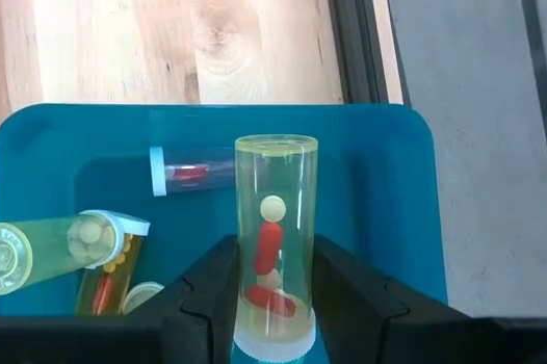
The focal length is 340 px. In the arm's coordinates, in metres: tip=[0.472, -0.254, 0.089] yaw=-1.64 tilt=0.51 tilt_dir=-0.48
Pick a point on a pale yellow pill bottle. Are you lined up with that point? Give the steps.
Pale yellow pill bottle: pixel (44, 250)
Spot straight below the gripper: (273, 246)
Error right in the image ~ -0.075 m
Error up in the image ~ -0.002 m
Image right, in the arm's axes = (cos(yaw), sin(yaw)) = (cos(-1.64), sin(-1.64)) = (-0.069, -0.998)
Image up, in the arm's axes = (-sin(yaw), cos(yaw)) = (0.998, -0.069)
Move = error right * image right + error up * image up = -0.075 * (-0.069, -0.998) + (-0.002) * (0.998, -0.069) = (0.003, 0.075) m
New position = tip + move = (0.472, -0.254) + (0.003, 0.075) = (0.475, -0.179) m
Length of the move = sqrt(0.003**2 + 0.075**2) = 0.075 m
Lined up (within 0.02 m)? 0.075 >= 0.02, so no
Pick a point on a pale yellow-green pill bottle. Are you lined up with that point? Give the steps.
Pale yellow-green pill bottle: pixel (274, 198)
Spot straight below the gripper: (273, 246)
Error right in the image ~ -0.007 m
Error up in the image ~ 0.014 m
Image right, in the arm's axes = (cos(yaw), sin(yaw)) = (cos(-1.64), sin(-1.64)) = (-0.069, -0.998)
Image up, in the arm's axes = (-sin(yaw), cos(yaw)) = (0.998, -0.069)
Move = error right * image right + error up * image up = -0.007 * (-0.069, -0.998) + 0.014 * (0.998, -0.069) = (0.014, 0.006) m
New position = tip + move = (0.472, -0.254) + (0.014, 0.006) = (0.486, -0.248) m
Length of the move = sqrt(0.014**2 + 0.006**2) = 0.015 m
Lined up (within 0.02 m)? 0.015 < 0.02, so yes
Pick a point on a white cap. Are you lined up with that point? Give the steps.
White cap: pixel (270, 348)
Spot straight below the gripper: (273, 246)
Error right in the image ~ -0.004 m
Error up in the image ~ -0.027 m
Image right, in the arm's axes = (cos(yaw), sin(yaw)) = (cos(-1.64), sin(-1.64)) = (-0.069, -0.998)
Image up, in the arm's axes = (-sin(yaw), cos(yaw)) = (0.998, -0.069)
Move = error right * image right + error up * image up = -0.004 * (-0.069, -0.998) + (-0.027) * (0.998, -0.069) = (-0.027, 0.006) m
New position = tip + move = (0.472, -0.254) + (-0.027, 0.006) = (0.445, -0.248) m
Length of the move = sqrt((-0.027)**2 + 0.006**2) = 0.028 m
Lined up (within 0.02 m)? 0.028 >= 0.02, so no
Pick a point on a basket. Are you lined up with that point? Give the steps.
Basket: pixel (44, 135)
Spot straight below the gripper: (273, 246)
Error right in the image ~ -0.084 m
Error up in the image ~ 0.042 m
Image right, in the arm's axes = (cos(yaw), sin(yaw)) = (cos(-1.64), sin(-1.64)) = (-0.069, -0.998)
Image up, in the arm's axes = (-sin(yaw), cos(yaw)) = (0.998, -0.069)
Move = error right * image right + error up * image up = -0.084 * (-0.069, -0.998) + 0.042 * (0.998, -0.069) = (0.048, 0.081) m
New position = tip + move = (0.472, -0.254) + (0.048, 0.081) = (0.520, -0.173) m
Length of the move = sqrt(0.048**2 + 0.081**2) = 0.094 m
Lined up (within 0.02 m)? 0.094 >= 0.02, so no
